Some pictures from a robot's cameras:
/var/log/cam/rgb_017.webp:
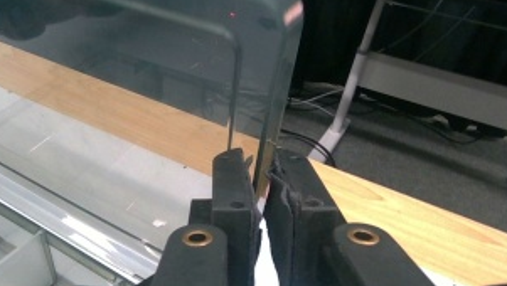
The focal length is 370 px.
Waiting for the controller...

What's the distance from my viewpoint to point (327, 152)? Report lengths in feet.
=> roughly 5.0 ft
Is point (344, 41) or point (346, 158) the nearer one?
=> point (346, 158)
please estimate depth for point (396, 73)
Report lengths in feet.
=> roughly 4.9 ft
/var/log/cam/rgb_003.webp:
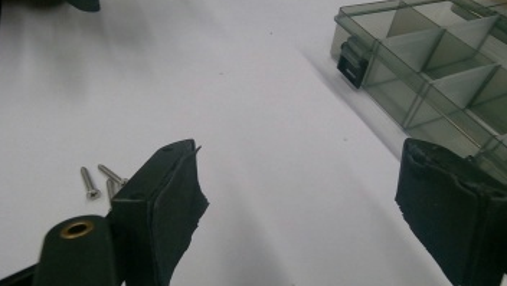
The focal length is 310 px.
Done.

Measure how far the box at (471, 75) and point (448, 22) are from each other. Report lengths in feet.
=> roughly 0.4 ft
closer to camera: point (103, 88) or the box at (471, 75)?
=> the box at (471, 75)
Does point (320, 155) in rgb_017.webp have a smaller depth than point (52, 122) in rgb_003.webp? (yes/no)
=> no
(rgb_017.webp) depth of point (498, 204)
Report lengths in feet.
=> roughly 4.8 ft
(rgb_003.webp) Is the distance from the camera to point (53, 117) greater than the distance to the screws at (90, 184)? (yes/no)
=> yes
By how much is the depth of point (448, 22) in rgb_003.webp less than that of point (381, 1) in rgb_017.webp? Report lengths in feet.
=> 3.4 ft
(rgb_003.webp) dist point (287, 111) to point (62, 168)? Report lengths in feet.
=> roughly 0.5 ft
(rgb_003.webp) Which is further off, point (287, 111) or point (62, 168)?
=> point (287, 111)
